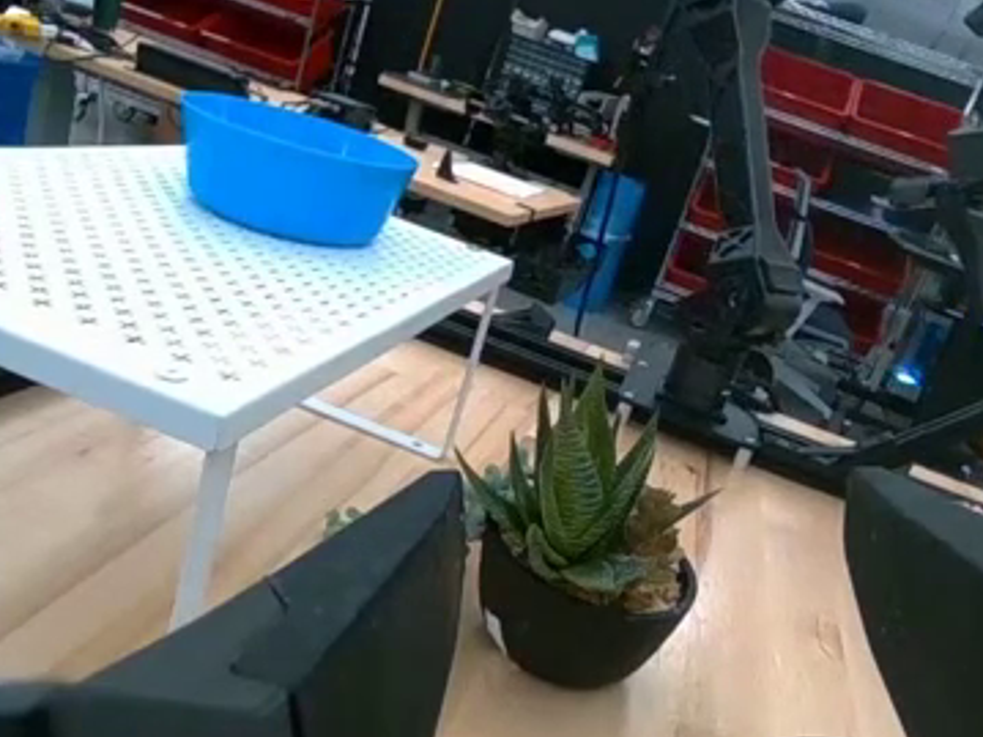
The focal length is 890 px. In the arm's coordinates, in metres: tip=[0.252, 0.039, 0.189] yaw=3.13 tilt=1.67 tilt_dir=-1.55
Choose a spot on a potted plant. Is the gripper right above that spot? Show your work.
Potted plant: at (584, 568)
Where the gripper would land: below the image
Error right in the image ≈ 0.033 m
Error up in the image ≈ 0.227 m
Image right, in the arm's axes = (cos(yaw), sin(yaw)) = (cos(3.13), sin(3.13)) = (-1.000, 0.012)
Image up, in the arm's axes = (-sin(yaw), cos(yaw)) = (-0.012, -1.000)
Move = error right * image right + error up * image up = 0.033 * (-1.000, 0.012) + 0.227 * (-0.012, -1.000) = (-0.036, -0.227) m
Goal = tip + move = (0.252, 0.039) + (-0.036, -0.227) = (0.216, -0.188) m
Distance to move = sqrt((-0.036)^2 + (-0.227)^2) = 0.230 m
Lined up (within 0.02 m)? 0.230 >= 0.02, so no
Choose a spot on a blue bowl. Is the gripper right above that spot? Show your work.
Blue bowl: at (291, 173)
Where the gripper would land: below the image
Error right in the image ≈ -0.147 m
Error up in the image ≈ 0.319 m
Image right, in the arm's axes = (cos(yaw), sin(yaw)) = (cos(3.13), sin(3.13)) = (-1.000, 0.012)
Image up, in the arm's axes = (-sin(yaw), cos(yaw)) = (-0.012, -1.000)
Move = error right * image right + error up * image up = -0.147 * (-1.000, 0.012) + 0.319 * (-0.012, -1.000) = (0.143, -0.321) m
Goal = tip + move = (0.252, 0.039) + (0.143, -0.321) = (0.395, -0.282) m
Distance to move = sqrt(0.143^2 + (-0.321)^2) = 0.351 m
Lined up (within 0.02 m)? 0.351 >= 0.02, so no
